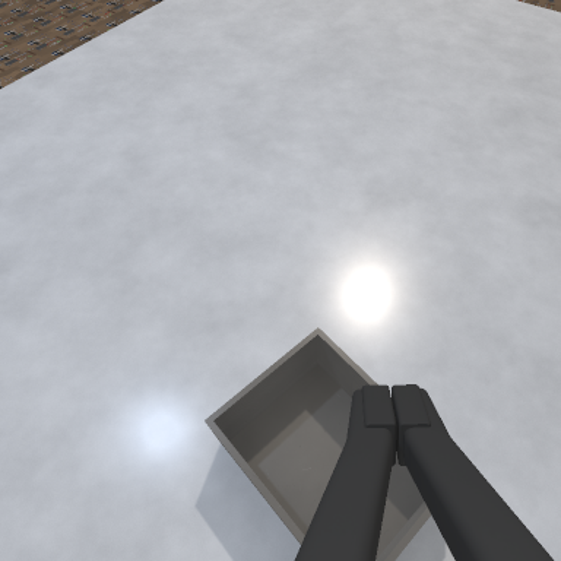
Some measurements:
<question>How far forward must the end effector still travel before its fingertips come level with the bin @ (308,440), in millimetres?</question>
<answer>Around 205 millimetres</answer>
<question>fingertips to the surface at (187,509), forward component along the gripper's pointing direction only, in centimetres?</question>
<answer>Around 16.2 centimetres</answer>
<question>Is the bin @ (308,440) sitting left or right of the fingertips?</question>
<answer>Left</answer>
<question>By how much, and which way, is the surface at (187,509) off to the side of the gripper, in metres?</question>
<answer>Left: 0.138 metres</answer>
